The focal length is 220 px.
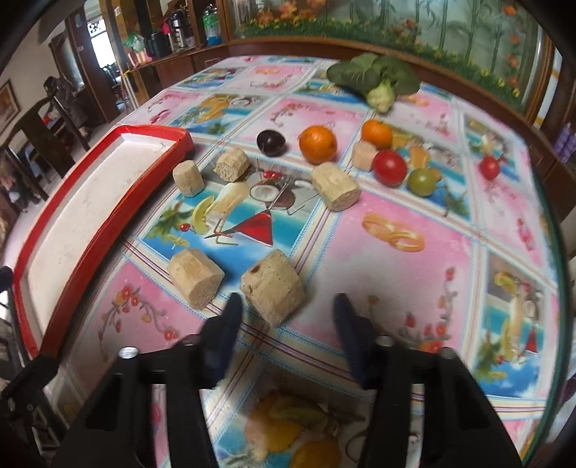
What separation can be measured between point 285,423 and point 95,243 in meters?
0.19

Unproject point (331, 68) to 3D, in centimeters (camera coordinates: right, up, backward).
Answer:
(6.9, 26.4, -26.0)

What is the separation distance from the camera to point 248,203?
17.4cm

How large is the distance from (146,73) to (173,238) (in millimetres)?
2150

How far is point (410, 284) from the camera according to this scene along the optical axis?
0.13 m

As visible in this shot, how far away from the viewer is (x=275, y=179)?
0.612ft

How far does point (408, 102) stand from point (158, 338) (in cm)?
43.7

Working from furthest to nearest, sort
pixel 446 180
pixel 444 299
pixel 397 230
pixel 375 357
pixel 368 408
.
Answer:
pixel 446 180 > pixel 397 230 > pixel 444 299 > pixel 368 408 > pixel 375 357

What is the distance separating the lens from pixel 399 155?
15.9 centimetres

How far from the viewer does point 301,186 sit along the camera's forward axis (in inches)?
7.10

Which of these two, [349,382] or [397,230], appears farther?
[397,230]

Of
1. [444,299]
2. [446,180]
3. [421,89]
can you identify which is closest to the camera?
[444,299]

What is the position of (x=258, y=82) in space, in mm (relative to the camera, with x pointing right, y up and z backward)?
(-50, 284, -325)

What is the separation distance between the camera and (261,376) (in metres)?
0.11

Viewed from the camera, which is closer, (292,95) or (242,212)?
(242,212)

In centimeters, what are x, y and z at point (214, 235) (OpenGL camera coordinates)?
(-5.4, 0.4, -16.1)

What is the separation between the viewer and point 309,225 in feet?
0.53

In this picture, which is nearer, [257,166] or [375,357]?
[375,357]

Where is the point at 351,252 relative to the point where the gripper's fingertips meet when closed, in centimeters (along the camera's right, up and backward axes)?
(4.4, 2.8, -1.8)

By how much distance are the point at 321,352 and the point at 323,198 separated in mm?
105

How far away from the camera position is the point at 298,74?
12.95 inches

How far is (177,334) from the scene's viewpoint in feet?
0.41

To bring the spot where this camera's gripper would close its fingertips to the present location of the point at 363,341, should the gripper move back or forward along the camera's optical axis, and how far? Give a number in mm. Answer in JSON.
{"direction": "back", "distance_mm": 53}

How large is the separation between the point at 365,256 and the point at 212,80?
0.46 meters

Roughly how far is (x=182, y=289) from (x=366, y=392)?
0.410 feet

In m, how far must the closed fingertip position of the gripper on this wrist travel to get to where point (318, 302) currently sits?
0.02

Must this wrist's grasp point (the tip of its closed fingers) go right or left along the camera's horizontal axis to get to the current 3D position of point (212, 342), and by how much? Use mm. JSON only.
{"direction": "left", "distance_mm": 30}
